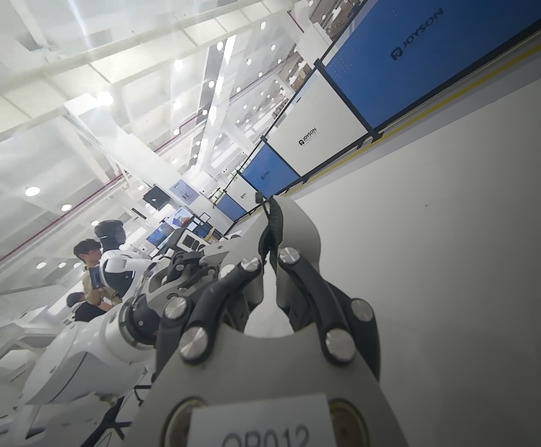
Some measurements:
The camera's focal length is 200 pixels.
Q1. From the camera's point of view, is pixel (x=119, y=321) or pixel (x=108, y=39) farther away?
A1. pixel (x=108, y=39)

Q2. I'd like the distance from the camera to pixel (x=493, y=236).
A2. 0.19 m

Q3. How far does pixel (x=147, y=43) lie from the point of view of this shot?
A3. 4.25 m

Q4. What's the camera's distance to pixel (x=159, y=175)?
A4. 4.85 m

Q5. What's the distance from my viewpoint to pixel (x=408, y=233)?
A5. 0.26 m

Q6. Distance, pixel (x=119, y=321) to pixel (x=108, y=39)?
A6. 6.03 m

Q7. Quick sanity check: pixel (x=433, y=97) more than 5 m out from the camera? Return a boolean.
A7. false

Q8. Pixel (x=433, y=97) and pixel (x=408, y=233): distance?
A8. 2.38 m

